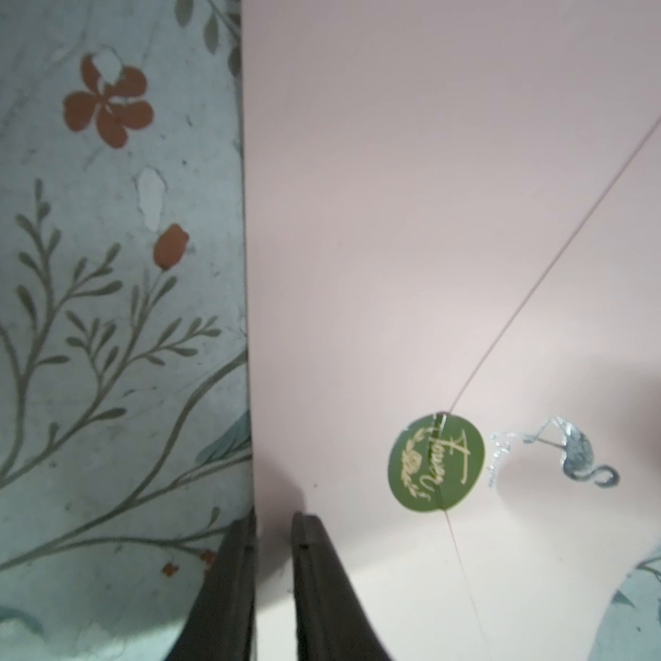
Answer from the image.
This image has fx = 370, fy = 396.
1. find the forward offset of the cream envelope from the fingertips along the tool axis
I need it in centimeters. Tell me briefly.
Roughly 3.0 centimeters.
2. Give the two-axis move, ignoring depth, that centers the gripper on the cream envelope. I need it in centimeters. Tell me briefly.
Jog 6.0 centimeters to the right and 7.7 centimeters up.
